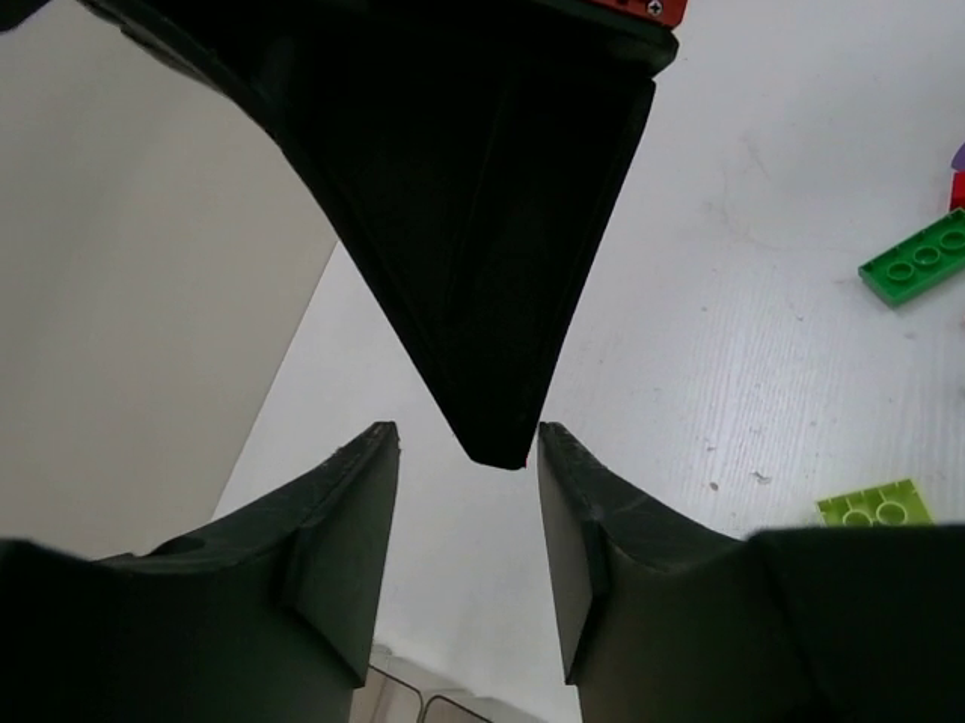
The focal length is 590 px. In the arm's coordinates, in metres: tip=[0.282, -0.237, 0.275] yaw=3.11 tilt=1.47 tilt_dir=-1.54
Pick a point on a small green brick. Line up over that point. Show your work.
Small green brick: at (929, 256)
Going straight down, the gripper lands at: (719, 601)
Error right in the image ~ 0.163 m
Error up in the image ~ 0.177 m
Image right, in the arm's axes = (cos(yaw), sin(yaw)) = (cos(3.11), sin(3.11)) = (-1.000, 0.032)
Image up, in the arm's axes = (-sin(yaw), cos(yaw)) = (-0.032, -1.000)
Move = error right * image right + error up * image up = 0.163 * (-1.000, 0.032) + 0.177 * (-0.032, -1.000) = (-0.169, -0.172) m
Target = tip + move = (0.282, -0.237) + (-0.169, -0.172) = (0.113, -0.409) m
Length of the move = sqrt((-0.169)**2 + (-0.172)**2) = 0.241 m
Lined up to begin with (within 0.02 m)? 0.241 >= 0.02, so no
